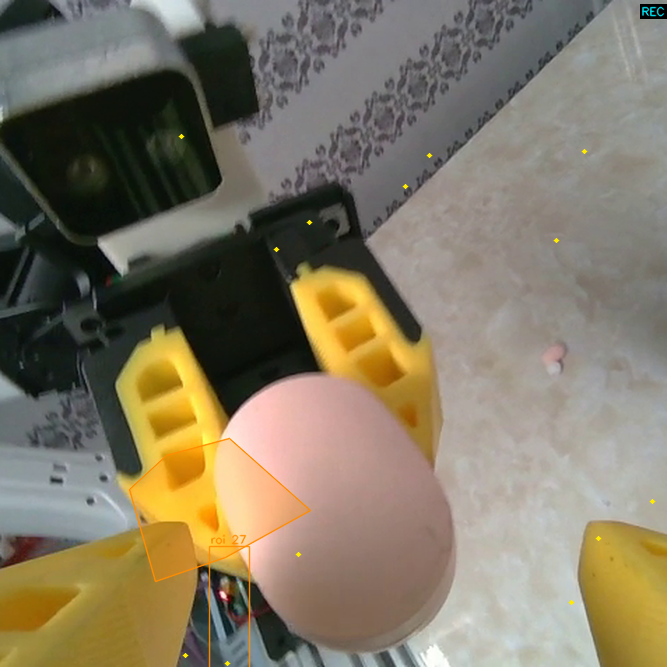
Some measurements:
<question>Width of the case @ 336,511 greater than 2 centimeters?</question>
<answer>yes</answer>
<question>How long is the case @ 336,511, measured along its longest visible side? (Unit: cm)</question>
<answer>5.8 centimeters</answer>
